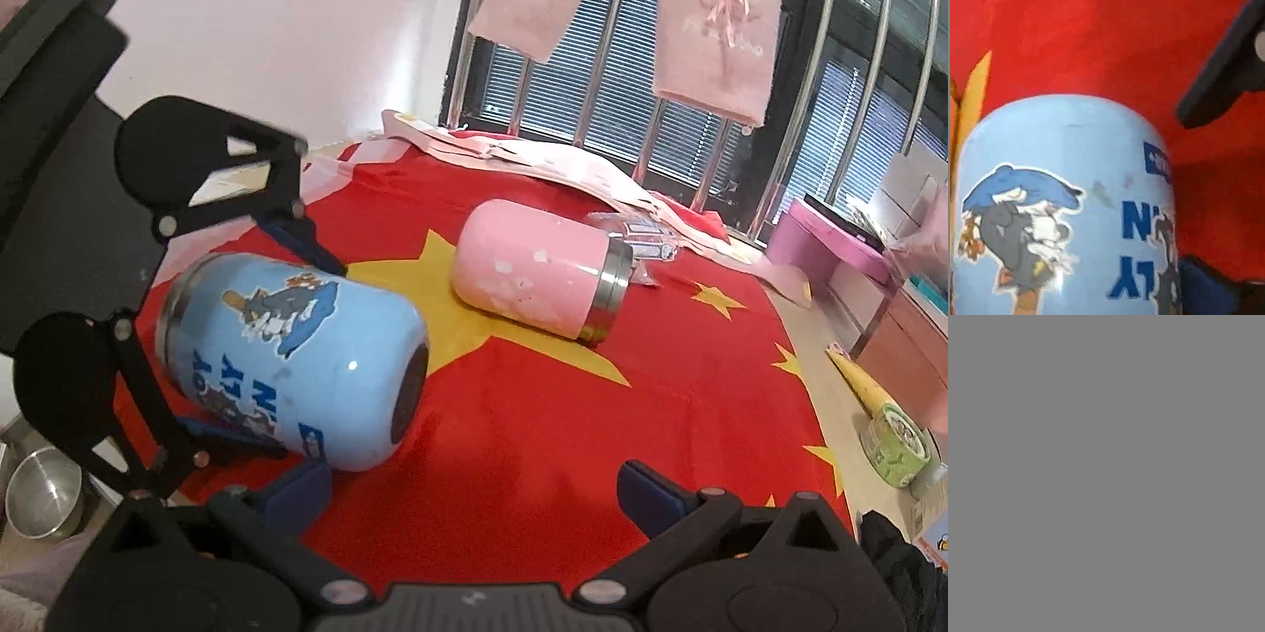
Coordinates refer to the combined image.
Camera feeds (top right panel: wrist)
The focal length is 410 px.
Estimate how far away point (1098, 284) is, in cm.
9.9
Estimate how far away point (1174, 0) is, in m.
0.186
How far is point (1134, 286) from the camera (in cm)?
10.2
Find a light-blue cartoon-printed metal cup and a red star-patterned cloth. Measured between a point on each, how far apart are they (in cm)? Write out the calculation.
Light-blue cartoon-printed metal cup: at (1065, 243), depth: about 10.3 cm
Red star-patterned cloth: at (1093, 13), depth: about 22.5 cm
Gap in the image plane: about 10.7 cm
Depth gap = 22.5 - 10.3 = 12.2 cm
Distance = sqrt(gap in the image plane^2 + depth gap^2) = sqrt(10.7^2 + 12.2^2) = 16.2 cm
